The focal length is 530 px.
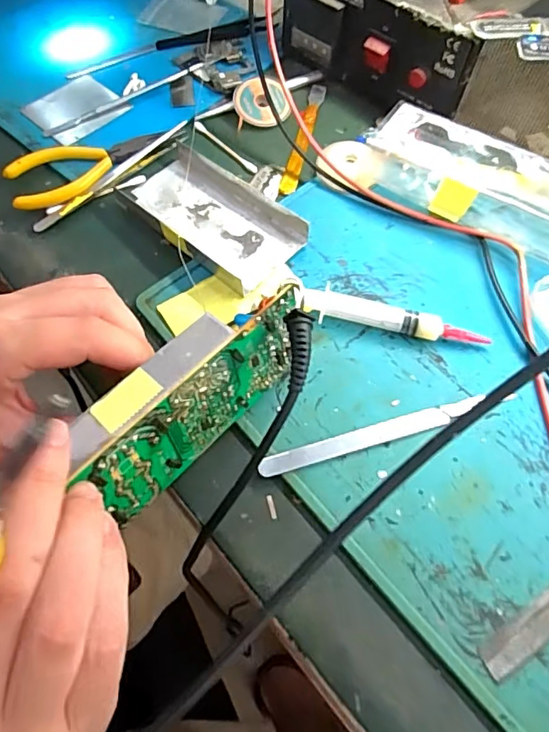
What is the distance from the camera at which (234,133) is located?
1.231 ft

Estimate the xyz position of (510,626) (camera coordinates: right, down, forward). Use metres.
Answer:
(0.093, 0.098, 0.247)

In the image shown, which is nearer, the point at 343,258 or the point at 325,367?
the point at 325,367

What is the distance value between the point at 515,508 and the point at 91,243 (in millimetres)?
278

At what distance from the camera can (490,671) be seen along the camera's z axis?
0.241 metres

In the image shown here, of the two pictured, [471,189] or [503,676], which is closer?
[503,676]

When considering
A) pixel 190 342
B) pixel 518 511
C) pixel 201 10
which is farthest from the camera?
pixel 201 10

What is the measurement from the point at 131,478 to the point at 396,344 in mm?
157

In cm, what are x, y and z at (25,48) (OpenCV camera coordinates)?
(-22.8, -29.2, 41.2)

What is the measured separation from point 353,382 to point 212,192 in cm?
16.2

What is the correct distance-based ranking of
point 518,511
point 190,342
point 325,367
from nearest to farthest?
point 190,342 < point 518,511 < point 325,367

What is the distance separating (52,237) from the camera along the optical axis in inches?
12.96

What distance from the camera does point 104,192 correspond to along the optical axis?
344 mm

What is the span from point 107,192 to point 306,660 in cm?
29.0

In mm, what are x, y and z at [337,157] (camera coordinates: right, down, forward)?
(42, -149, 346)

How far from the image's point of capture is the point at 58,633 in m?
0.167

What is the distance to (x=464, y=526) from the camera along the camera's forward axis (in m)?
0.264

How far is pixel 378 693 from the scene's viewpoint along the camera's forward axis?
0.237 m

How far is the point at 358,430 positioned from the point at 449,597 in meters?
0.076

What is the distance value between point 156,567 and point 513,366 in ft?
1.068

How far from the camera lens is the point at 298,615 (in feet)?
0.821

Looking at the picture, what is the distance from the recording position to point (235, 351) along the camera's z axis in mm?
238

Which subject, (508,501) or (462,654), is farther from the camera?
(508,501)
